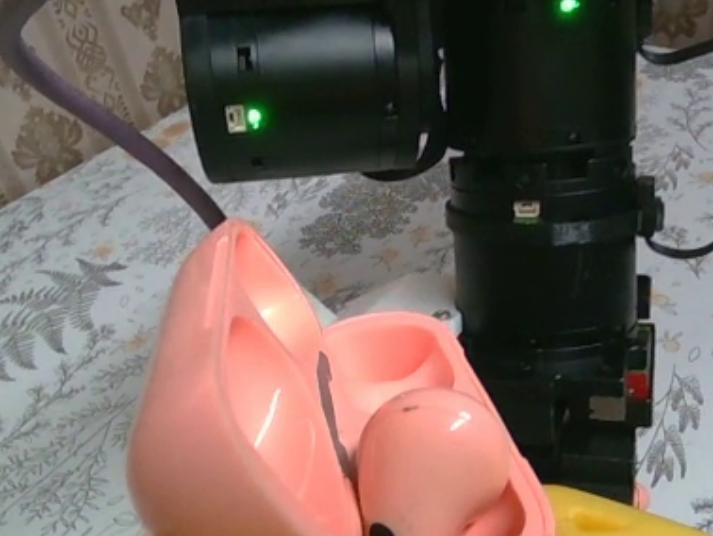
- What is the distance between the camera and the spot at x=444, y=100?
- about 21.2 centimetres
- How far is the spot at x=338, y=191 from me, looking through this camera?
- about 56.0 centimetres
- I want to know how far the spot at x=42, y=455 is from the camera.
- about 39.4 centimetres
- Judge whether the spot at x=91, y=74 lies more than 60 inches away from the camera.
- nope
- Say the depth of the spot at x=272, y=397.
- about 7.4 centimetres
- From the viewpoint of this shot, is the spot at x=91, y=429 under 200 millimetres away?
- nope
